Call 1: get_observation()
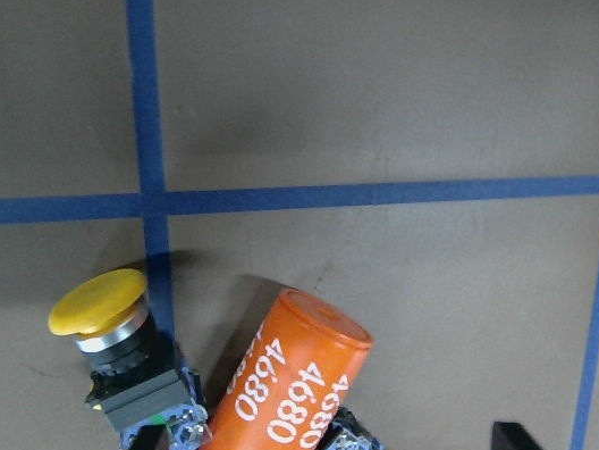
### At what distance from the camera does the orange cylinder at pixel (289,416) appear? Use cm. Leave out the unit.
20

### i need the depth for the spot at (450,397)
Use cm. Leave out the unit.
28

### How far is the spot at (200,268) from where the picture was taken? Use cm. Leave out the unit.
23

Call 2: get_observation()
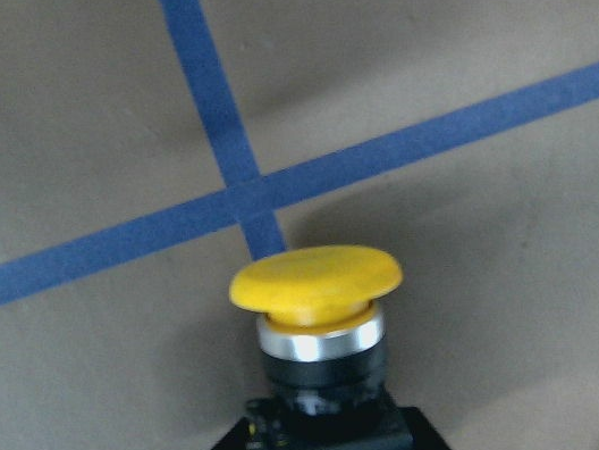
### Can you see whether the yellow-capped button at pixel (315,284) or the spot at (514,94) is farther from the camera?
spot at (514,94)

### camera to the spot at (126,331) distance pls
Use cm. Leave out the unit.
15

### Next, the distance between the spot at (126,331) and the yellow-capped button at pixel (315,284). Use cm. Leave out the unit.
6

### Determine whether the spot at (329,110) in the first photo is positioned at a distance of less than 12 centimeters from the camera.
no

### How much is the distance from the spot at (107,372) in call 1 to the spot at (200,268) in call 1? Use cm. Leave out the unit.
6

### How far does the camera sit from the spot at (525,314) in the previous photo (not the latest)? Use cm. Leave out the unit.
28

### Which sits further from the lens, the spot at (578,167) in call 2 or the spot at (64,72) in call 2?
spot at (578,167) in call 2

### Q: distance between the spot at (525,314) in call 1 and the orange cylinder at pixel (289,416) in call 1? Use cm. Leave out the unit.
15

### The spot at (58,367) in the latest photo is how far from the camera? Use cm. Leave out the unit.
15

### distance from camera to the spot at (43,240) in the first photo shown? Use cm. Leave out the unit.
21

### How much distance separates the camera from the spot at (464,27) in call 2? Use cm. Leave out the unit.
15

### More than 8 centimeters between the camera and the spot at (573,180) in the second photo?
yes

